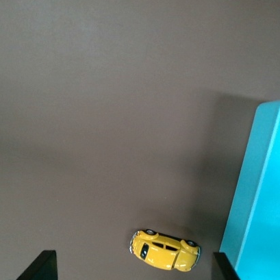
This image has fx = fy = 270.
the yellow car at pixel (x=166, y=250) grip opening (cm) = 5.1
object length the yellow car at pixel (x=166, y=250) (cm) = 11.0
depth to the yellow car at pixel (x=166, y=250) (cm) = 40.1
